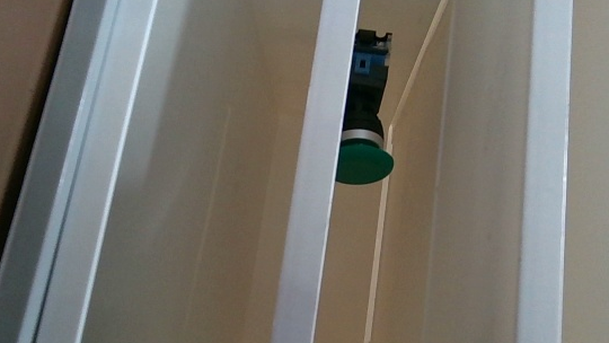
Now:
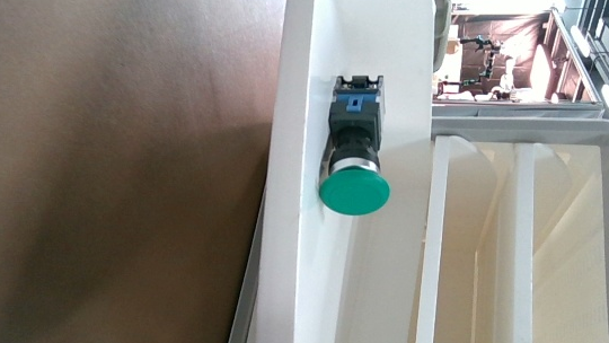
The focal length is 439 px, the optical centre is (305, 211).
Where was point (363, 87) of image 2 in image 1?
moved
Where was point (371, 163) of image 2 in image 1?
moved
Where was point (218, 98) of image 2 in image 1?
out of view
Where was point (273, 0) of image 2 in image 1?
out of view
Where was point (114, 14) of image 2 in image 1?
out of view
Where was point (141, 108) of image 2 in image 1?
out of view
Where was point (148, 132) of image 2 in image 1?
out of view
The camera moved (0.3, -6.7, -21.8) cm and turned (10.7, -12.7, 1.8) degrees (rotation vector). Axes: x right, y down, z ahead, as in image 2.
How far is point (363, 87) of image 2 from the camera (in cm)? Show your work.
Match in image 1: it moved, so can't triangulate
Depth ~ 25.4 cm
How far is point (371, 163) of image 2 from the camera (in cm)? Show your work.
Match in image 1: it moved, so can't triangulate
Depth ~ 23.0 cm
